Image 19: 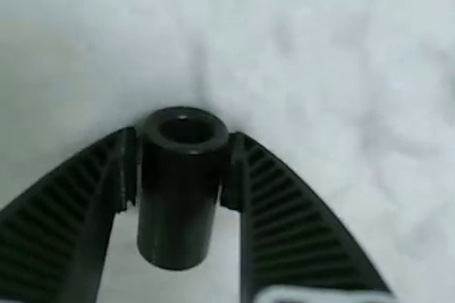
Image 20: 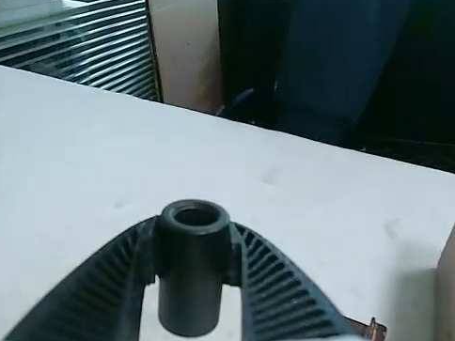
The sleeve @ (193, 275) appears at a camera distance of 12 cm.
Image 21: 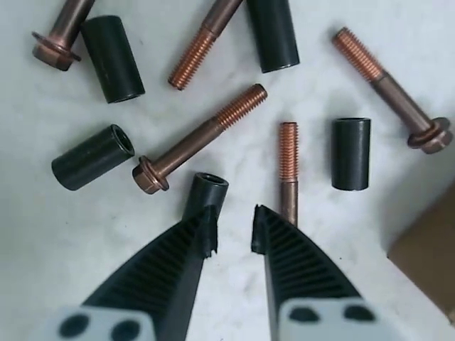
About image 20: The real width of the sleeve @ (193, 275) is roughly 2 cm.
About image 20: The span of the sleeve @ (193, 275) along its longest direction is 4 cm.
